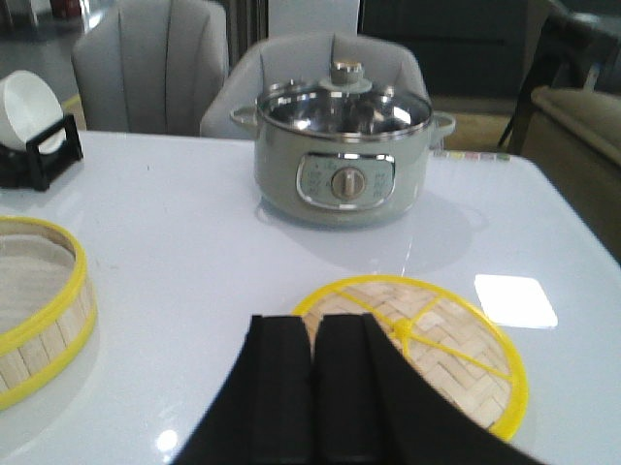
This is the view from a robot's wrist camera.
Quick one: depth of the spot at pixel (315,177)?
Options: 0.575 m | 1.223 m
0.575 m
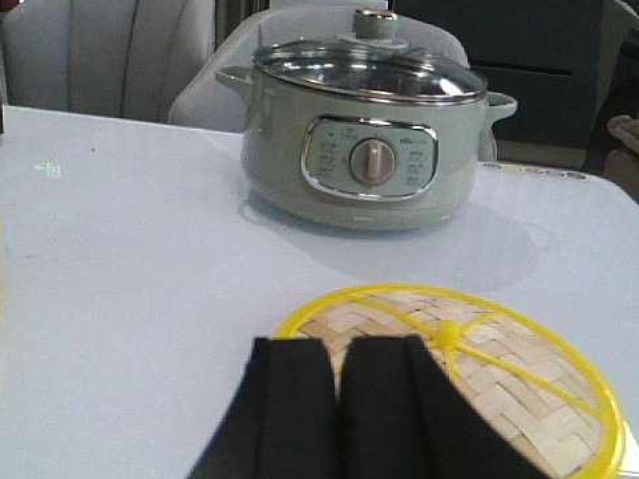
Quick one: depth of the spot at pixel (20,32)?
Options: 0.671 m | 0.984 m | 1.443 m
1.443 m
